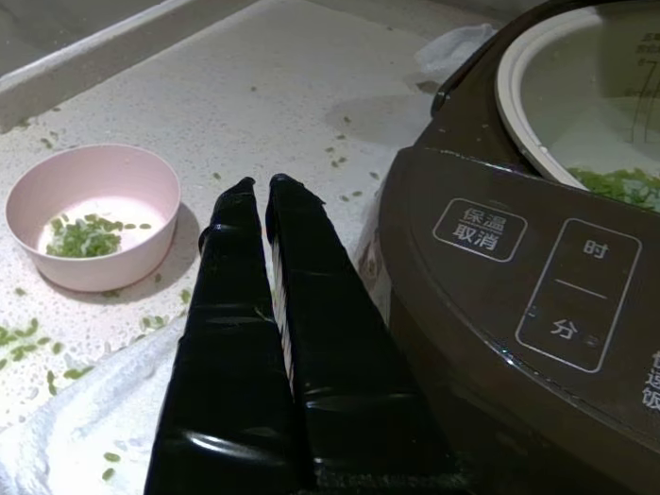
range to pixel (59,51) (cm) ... 52.4
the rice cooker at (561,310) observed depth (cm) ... 16.7
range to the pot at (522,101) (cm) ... 30.5
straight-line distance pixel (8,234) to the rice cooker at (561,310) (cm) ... 38.3
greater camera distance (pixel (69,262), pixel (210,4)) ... pixel (210,4)
